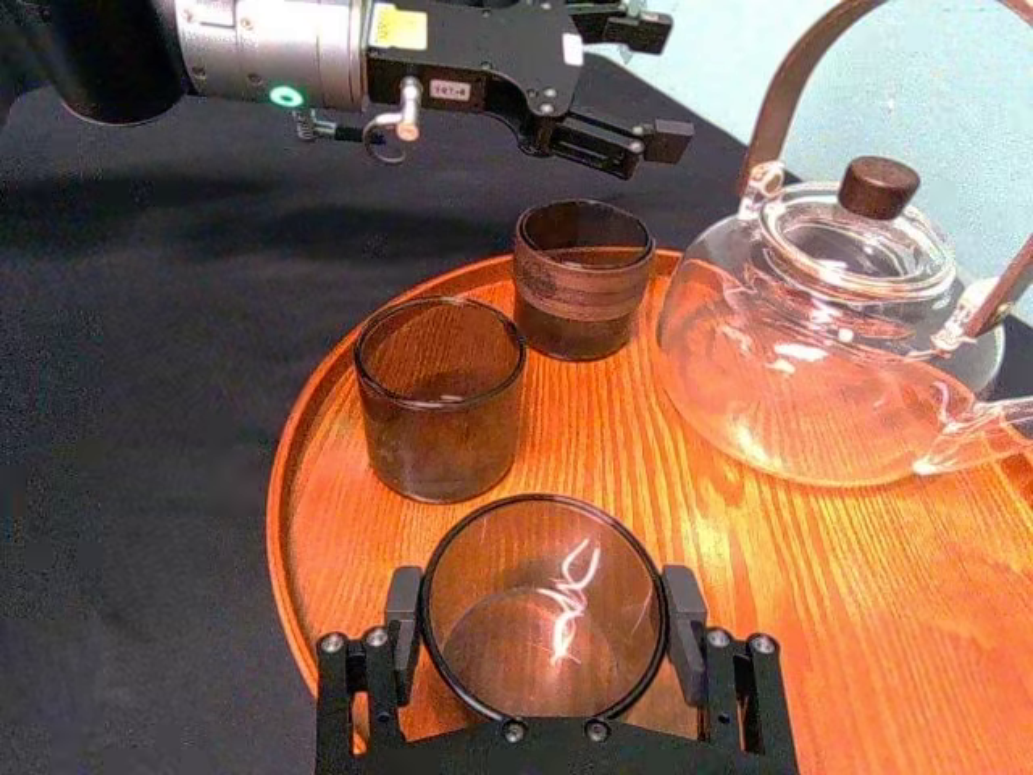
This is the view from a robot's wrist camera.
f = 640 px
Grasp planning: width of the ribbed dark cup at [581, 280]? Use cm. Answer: 6.7
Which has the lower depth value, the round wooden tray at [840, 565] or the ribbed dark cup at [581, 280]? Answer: round wooden tray
